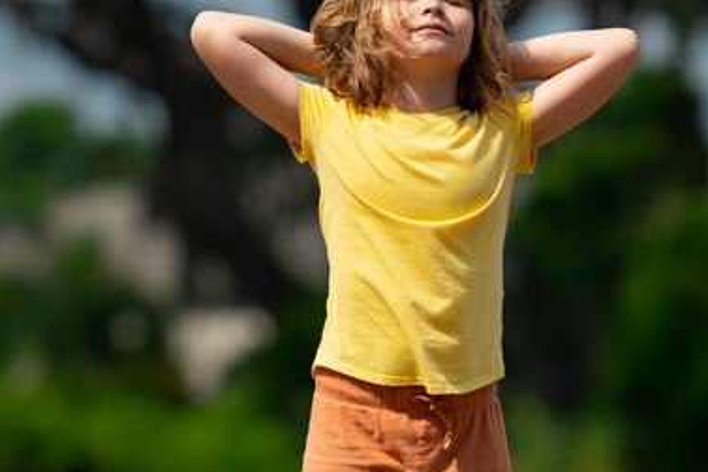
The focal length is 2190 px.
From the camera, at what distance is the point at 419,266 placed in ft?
10.5

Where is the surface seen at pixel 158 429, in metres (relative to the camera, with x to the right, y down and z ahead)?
(-1.45, 1.44, 16.31)

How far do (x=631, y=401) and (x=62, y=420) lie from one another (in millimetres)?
3992

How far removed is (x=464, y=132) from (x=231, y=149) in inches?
668

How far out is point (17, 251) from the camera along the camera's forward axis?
29177 millimetres

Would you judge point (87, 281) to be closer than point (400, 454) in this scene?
No

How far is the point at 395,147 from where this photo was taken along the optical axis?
10.7ft

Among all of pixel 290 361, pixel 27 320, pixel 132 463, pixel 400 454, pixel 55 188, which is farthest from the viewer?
pixel 55 188

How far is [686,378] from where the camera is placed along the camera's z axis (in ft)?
50.0

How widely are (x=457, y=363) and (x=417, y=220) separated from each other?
0.22 m

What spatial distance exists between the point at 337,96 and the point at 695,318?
1202 centimetres

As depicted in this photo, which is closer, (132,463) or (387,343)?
(387,343)

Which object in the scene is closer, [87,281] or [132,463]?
[132,463]

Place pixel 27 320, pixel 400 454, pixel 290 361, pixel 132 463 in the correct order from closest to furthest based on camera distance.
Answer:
pixel 400 454 < pixel 132 463 < pixel 290 361 < pixel 27 320

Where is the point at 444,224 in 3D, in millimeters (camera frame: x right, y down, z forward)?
(131, -16, 3191)

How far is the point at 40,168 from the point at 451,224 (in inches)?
2431

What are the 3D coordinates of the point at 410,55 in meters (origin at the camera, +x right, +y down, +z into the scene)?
(0.08, -0.27, 3.27)

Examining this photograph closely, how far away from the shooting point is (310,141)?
11.0 feet

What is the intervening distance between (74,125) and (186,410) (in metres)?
47.4

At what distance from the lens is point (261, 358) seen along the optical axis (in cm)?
1884

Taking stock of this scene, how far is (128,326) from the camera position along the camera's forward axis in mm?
24640

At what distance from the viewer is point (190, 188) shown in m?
19.9

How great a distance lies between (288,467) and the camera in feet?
54.0
